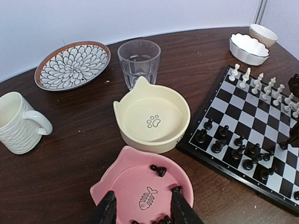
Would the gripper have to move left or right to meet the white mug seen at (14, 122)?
Left.
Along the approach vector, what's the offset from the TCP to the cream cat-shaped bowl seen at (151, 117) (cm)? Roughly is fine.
About 22 cm.
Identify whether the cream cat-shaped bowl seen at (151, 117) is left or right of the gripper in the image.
Right.
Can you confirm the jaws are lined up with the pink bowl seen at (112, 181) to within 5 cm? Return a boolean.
False
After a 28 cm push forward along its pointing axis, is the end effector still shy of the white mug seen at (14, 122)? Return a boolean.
False
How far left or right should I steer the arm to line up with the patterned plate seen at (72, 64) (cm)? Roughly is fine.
20 cm left.
